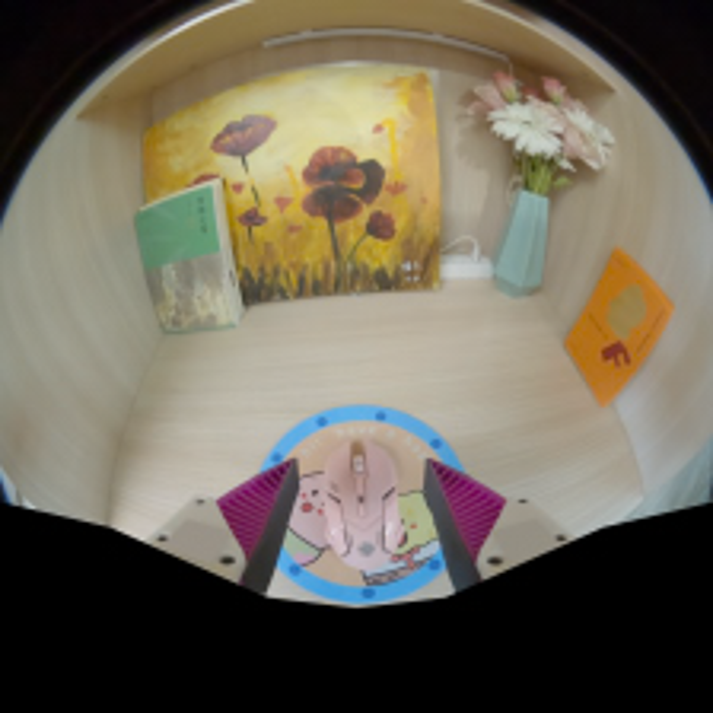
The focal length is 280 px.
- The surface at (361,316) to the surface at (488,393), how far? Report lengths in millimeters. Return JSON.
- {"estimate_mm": 217}
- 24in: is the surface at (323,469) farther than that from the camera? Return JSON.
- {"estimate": false}
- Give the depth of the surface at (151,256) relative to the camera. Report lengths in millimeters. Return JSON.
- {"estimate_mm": 347}
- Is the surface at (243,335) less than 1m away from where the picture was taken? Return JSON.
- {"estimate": true}
